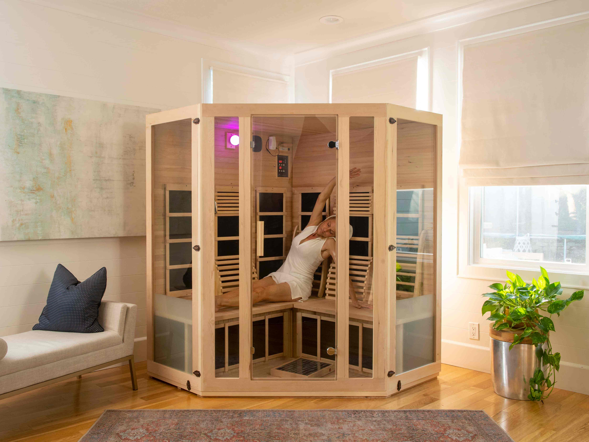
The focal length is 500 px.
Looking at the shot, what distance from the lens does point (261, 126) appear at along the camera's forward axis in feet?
10.6

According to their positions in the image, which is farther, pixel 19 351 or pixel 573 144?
pixel 573 144

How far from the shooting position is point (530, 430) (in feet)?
9.34

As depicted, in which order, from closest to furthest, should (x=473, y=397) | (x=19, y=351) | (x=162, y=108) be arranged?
(x=19, y=351), (x=473, y=397), (x=162, y=108)

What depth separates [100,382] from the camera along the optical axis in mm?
3561

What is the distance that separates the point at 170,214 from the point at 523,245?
2558 mm

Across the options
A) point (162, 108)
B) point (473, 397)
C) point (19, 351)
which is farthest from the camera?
point (162, 108)

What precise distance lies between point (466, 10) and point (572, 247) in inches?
75.8

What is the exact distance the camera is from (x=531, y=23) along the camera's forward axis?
359 cm

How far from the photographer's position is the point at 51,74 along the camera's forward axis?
11.6 feet

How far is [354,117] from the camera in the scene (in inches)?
128

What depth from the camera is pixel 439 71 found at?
13.4 ft

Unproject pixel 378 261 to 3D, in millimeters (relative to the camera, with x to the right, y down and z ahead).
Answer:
(555, 267, 3310)

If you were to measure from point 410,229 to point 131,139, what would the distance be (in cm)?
224

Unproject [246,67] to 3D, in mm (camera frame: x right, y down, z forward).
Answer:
(-464, -1461, 4766)

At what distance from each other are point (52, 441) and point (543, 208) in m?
3.47

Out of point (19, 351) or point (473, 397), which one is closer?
point (19, 351)

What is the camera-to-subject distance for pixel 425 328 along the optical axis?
3616mm

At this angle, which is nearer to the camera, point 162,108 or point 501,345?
point 501,345

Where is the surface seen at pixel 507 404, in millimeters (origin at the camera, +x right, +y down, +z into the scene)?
(1361, 1171, 3238)

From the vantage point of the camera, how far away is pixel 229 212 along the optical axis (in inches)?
129

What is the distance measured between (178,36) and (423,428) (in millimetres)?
3520

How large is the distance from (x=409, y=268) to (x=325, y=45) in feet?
7.94
